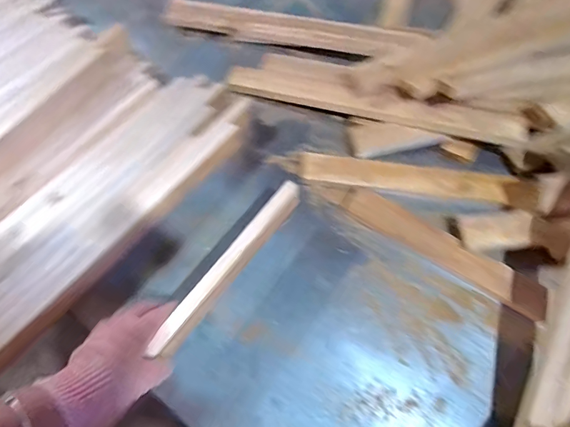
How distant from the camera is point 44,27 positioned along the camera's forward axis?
0.765m

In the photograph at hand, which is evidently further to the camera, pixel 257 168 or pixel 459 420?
pixel 257 168

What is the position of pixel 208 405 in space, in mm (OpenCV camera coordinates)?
(-102, 255, 539)

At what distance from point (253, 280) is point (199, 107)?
305 mm

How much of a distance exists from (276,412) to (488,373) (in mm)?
299

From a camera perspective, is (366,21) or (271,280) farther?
(366,21)

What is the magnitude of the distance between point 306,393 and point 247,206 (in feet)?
0.973

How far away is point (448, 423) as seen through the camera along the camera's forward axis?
0.540 m

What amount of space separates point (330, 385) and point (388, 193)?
305 mm

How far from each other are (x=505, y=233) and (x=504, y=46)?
347 mm

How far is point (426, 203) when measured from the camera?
650mm

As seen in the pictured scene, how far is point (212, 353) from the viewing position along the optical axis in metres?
0.564

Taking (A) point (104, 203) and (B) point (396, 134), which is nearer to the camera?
(A) point (104, 203)

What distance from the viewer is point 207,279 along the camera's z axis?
509 mm

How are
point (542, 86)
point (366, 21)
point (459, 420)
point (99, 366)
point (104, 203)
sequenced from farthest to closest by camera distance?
point (366, 21) → point (542, 86) → point (104, 203) → point (459, 420) → point (99, 366)

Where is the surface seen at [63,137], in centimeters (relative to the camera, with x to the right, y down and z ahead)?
(-35.3, -12.1, 64.7)

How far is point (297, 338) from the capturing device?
591mm

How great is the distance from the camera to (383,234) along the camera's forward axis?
0.633 meters

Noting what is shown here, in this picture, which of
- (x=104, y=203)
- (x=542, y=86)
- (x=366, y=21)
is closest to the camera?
(x=104, y=203)

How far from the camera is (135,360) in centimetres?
44.4

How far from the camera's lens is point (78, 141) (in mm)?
646

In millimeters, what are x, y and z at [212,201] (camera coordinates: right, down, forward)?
(-118, -20, 660)
